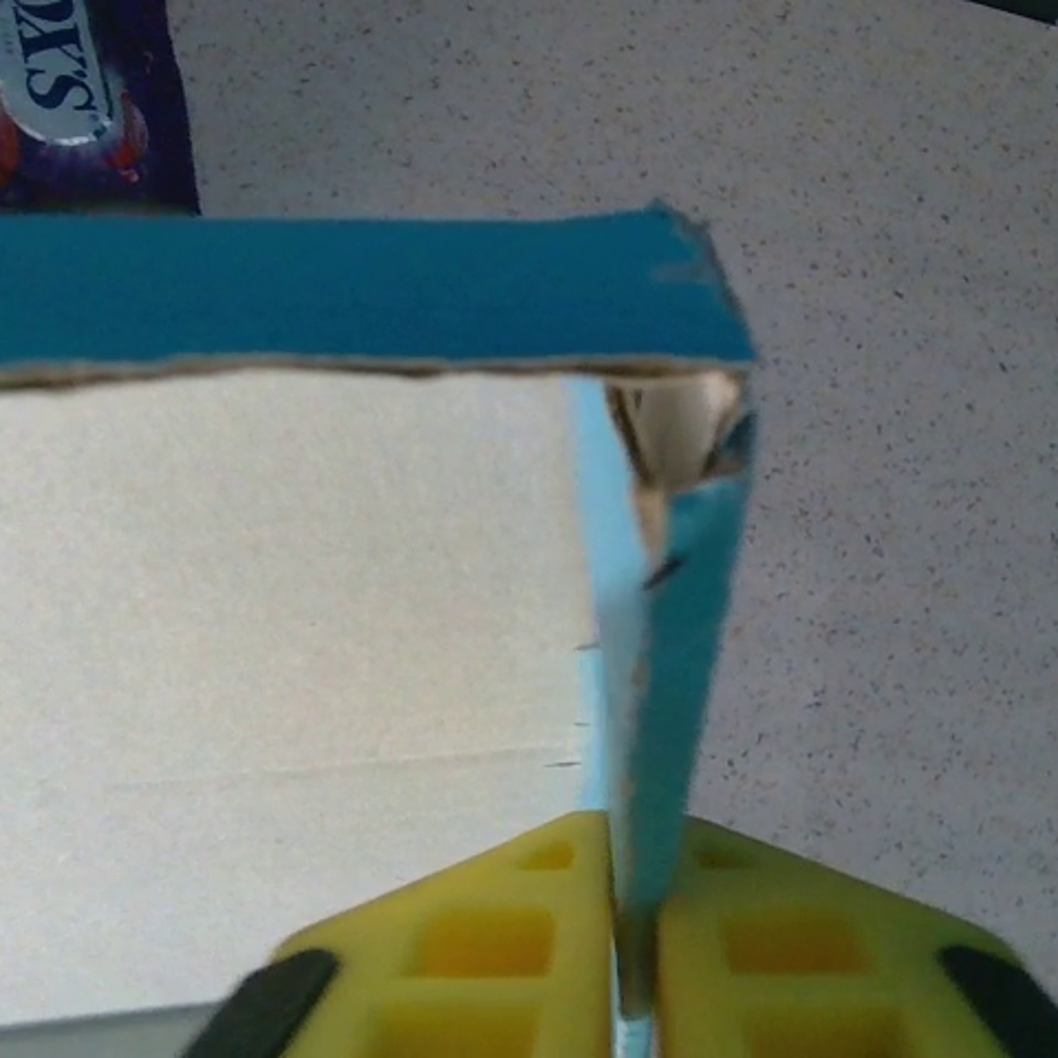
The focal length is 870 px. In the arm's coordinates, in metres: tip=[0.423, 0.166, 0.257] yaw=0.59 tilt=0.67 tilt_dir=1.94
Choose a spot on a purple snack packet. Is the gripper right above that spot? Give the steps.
Purple snack packet: at (34, 98)
Spot straight below the gripper: (519, 752)
Offset right in the picture: about -0.177 m
Offset up in the picture: about 0.229 m
Picture right, in the arm's axes = (cos(yaw), sin(yaw)) = (cos(0.59), sin(0.59)) = (0.831, 0.556)
Picture up, in the arm's axes = (-sin(yaw), cos(yaw)) = (-0.556, 0.831)
Move = offset right * picture right + offset up * picture up = -0.177 * (0.831, 0.556) + 0.229 * (-0.556, 0.831) = (-0.274, 0.092) m
New position = tip + move = (0.423, 0.166) + (-0.274, 0.092) = (0.149, 0.258) m
Distance to move = sqrt((-0.274)^2 + 0.092^2) = 0.289 m
Lined up (within 0.02 m)? 0.289 >= 0.02, so no
